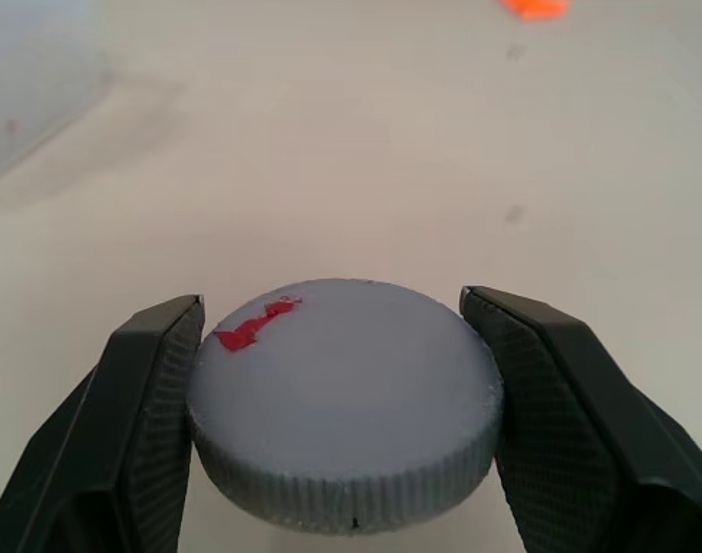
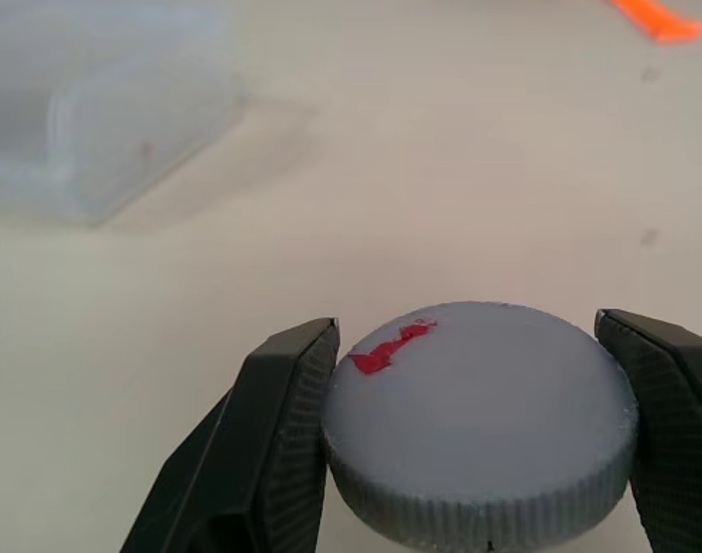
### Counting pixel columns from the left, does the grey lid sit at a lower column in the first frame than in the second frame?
yes

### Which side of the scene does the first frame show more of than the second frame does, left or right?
right

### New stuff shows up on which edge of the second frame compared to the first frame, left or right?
left

